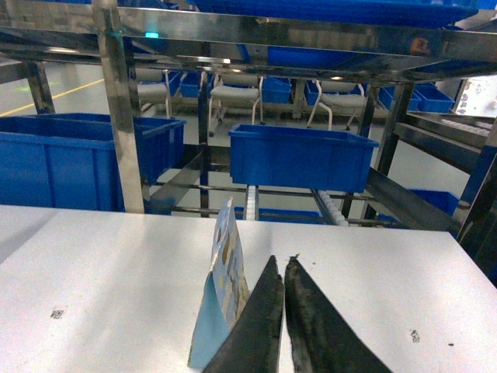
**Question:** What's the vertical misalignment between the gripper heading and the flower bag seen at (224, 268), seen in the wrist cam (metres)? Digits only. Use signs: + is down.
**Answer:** 0.153

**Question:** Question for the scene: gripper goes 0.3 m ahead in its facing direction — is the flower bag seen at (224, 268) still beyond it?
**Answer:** No.

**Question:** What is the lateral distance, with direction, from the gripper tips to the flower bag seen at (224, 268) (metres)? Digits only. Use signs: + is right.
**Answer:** -0.041

